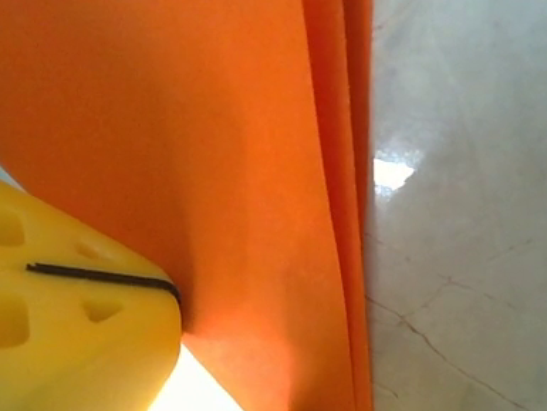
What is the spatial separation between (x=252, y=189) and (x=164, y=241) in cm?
2.1

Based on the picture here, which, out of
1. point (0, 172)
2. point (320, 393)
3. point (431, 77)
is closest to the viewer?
point (431, 77)

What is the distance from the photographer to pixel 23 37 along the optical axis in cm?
7.7

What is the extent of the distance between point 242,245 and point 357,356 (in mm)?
21

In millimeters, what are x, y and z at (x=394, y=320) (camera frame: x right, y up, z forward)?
(15, -14, 69)

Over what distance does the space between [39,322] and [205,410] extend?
0.159ft

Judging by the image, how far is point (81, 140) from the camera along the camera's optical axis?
8.1 cm

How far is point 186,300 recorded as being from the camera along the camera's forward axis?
0.087 meters

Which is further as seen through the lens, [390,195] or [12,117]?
[12,117]

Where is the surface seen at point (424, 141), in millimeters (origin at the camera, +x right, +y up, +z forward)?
(15, 6, 56)

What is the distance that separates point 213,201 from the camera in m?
0.073

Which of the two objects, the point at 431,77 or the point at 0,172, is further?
the point at 0,172

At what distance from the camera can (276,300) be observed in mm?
76

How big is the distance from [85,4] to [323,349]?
5.3cm

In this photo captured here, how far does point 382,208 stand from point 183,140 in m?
0.026

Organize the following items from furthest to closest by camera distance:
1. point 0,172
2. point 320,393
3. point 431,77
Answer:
1. point 0,172
2. point 320,393
3. point 431,77

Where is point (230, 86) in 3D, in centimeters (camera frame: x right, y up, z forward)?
(-0.5, 1.3, 6.2)

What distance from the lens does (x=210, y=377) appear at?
3.87 inches

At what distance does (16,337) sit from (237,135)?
0.119 ft

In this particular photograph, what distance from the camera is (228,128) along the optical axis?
6.6 cm

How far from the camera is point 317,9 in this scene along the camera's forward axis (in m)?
0.053

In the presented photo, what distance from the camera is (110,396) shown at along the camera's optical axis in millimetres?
73

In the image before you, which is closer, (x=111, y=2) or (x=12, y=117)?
(x=111, y=2)
